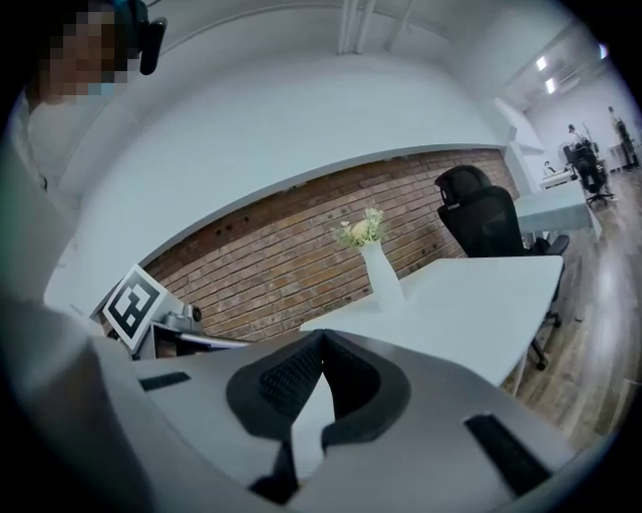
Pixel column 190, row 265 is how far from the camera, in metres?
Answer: I'd estimate 0.797 m.
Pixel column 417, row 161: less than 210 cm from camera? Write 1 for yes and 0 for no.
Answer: 1
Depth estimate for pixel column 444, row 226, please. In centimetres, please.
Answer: Estimated at 89.8 cm.
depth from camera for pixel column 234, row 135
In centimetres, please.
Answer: Maybe 70.6 cm.
